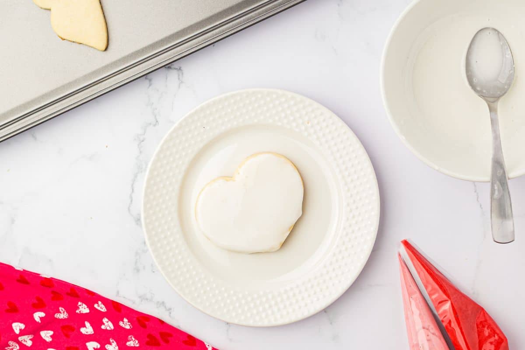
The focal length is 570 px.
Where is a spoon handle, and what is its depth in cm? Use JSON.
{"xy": [499, 186], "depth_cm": 38.4}
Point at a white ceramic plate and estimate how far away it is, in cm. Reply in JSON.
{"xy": [310, 238], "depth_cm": 43.4}
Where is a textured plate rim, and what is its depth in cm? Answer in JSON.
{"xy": [357, 268], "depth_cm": 42.3}
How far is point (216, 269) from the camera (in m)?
0.438
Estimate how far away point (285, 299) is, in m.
0.431
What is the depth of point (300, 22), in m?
0.433
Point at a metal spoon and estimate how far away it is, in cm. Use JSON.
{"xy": [491, 89], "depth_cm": 40.1}
